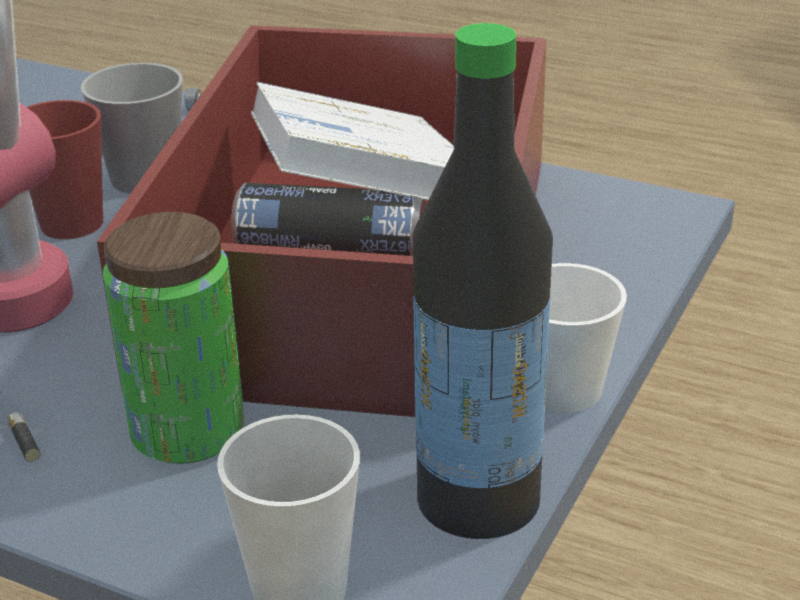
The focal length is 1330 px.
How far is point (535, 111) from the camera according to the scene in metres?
1.050

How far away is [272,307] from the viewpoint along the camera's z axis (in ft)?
2.815

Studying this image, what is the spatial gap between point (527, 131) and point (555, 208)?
0.160 metres

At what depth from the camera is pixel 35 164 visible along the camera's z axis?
947 millimetres

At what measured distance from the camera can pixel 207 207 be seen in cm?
105.2

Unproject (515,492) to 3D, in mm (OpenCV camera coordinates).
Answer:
(67, 112, 775)

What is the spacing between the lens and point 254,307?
2.823 ft

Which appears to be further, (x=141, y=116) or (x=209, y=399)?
(x=141, y=116)

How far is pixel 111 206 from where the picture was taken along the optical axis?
114.3 cm

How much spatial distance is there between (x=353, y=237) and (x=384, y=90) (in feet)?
0.930

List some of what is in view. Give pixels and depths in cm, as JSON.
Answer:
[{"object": "battery", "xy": [23, 437], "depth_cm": 86.1}]

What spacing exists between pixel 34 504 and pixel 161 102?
1.359ft

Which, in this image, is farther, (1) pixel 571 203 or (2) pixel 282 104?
(1) pixel 571 203

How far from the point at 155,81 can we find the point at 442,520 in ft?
1.833

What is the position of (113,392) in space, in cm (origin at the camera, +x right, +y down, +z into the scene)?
(-19.8, 6.4, 91.7)

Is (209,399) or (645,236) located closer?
(209,399)

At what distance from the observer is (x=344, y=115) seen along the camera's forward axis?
40.22 inches

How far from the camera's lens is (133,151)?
113.2 cm
